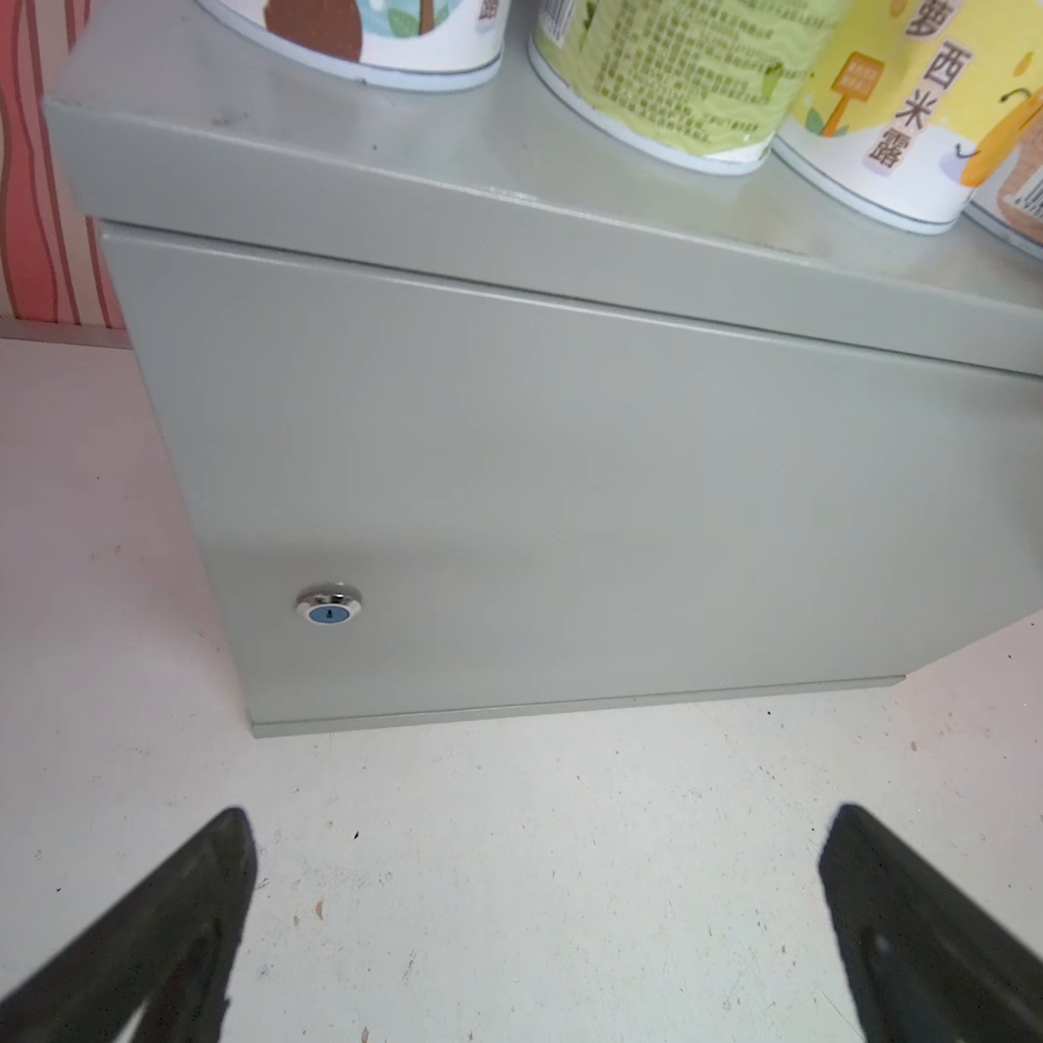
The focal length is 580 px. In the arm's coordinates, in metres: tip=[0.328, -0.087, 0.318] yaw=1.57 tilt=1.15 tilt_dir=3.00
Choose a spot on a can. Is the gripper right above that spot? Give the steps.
Can: at (936, 77)
Going straight down, the gripper lands at: (370, 956)
Error right in the picture ≈ 0.084 m
Error up in the picture ≈ 0.156 m
Picture right, in the arm's axes = (cos(yaw), sin(yaw)) = (cos(1.57), sin(1.57)) = (0.001, 1.000)
Picture up, in the arm's axes = (-sin(yaw), cos(yaw)) = (-1.000, 0.001)
Move = error right · picture right + error up · picture up = 0.084 · (0.001, 1.000) + 0.156 · (-1.000, 0.001) = (-0.156, 0.084) m
New position = tip + move = (0.328, -0.087) + (-0.156, 0.084) = (0.172, -0.003) m
Distance to move = √((-0.156)² + 0.084²) = 0.177 m
Lined up (within 0.02 m)? 0.177 ≥ 0.02, so no
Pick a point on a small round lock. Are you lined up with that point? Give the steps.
Small round lock: at (328, 606)
Going straight down, the gripper lands at: (370, 956)
Error right in the picture ≈ -0.048 m
Error up in the picture ≈ 0.102 m
Picture right, in the arm's axes = (cos(yaw), sin(yaw)) = (cos(1.57), sin(1.57)) = (0.001, 1.000)
Picture up, in the arm's axes = (-sin(yaw), cos(yaw)) = (-1.000, 0.001)
Move = error right · picture right + error up · picture up = -0.048 · (0.001, 1.000) + 0.102 · (-1.000, 0.001) = (-0.102, -0.048) m
New position = tip + move = (0.328, -0.087) + (-0.102, -0.048) = (0.226, -0.135) m
Distance to move = √((-0.102)² + (-0.048)²) = 0.113 m
Lined up (within 0.02 m)? 0.113 ≥ 0.02, so no
